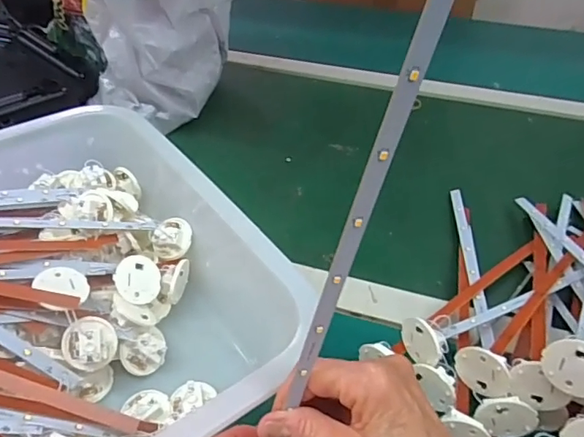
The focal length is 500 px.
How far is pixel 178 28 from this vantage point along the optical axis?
0.58 metres

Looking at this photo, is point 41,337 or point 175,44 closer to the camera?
point 41,337

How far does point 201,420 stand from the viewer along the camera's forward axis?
280 mm

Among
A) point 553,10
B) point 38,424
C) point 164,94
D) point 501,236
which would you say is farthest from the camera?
point 553,10

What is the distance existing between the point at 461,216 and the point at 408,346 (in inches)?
7.93

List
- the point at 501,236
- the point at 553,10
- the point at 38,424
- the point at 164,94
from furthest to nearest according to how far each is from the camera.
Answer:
the point at 553,10, the point at 164,94, the point at 501,236, the point at 38,424

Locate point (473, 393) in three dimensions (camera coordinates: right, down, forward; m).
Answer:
(0.131, 0.127, 0.377)

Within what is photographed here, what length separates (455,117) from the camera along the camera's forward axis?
2.395 feet

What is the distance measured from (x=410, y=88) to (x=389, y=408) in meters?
0.16

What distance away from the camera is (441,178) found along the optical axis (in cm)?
63.1

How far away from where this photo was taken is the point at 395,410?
0.836ft

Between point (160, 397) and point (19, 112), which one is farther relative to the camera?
point (19, 112)

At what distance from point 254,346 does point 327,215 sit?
18.6cm

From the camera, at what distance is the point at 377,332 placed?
1.480 ft

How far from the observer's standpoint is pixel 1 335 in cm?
34.3

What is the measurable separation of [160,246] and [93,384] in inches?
4.88

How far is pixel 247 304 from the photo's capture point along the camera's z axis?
0.43m

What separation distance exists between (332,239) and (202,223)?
0.492 feet

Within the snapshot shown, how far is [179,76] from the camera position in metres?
0.64

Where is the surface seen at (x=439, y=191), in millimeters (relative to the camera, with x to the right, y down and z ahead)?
(172, -32, 602)

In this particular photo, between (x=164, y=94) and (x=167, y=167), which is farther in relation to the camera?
(x=164, y=94)

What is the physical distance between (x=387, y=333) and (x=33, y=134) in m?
0.39

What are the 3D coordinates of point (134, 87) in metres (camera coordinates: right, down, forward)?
(-0.195, -0.163, 0.614)
